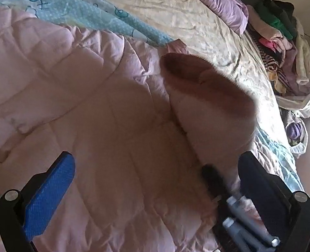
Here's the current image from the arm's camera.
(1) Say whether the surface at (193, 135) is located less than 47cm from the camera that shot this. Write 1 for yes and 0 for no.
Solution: 1
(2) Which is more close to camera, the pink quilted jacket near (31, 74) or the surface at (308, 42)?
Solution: The pink quilted jacket near (31, 74).
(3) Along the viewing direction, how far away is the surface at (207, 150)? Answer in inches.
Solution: 9.3in.
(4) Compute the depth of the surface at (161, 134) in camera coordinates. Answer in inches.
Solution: 10.1in.
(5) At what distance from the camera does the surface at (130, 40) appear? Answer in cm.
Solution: 28.8cm.
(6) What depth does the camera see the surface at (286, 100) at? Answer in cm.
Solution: 151.3cm.
